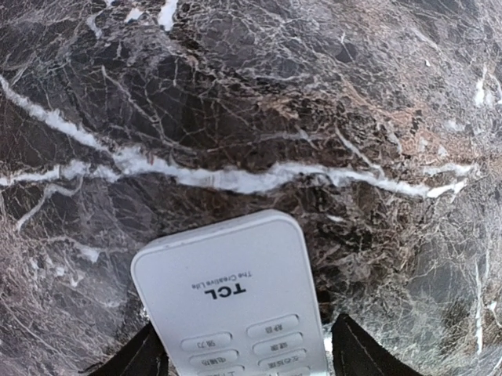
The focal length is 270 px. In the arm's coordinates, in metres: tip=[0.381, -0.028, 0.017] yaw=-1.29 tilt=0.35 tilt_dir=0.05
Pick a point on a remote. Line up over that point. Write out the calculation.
Remote: at (225, 287)
Spot straight below the gripper: (250, 331)
Offset right in the picture ≈ -0.008 m
Offset up in the picture ≈ 0.025 m
Picture right, in the arm's axes = (cos(yaw), sin(yaw)) = (cos(-1.29), sin(-1.29)) = (0.277, -0.961)
Picture up, in the arm's axes = (-sin(yaw), cos(yaw)) = (0.961, 0.277)
Move = offset right × picture right + offset up × picture up = -0.008 × (0.277, -0.961) + 0.025 × (0.961, 0.277) = (0.022, 0.015) m
Goal = tip + move = (0.381, -0.028) + (0.022, 0.015) = (0.403, -0.013) m
Distance to move = √(0.022² + 0.015²) = 0.027 m
Lined up already (within 0.02 m)? 0.027 ≥ 0.02, so no
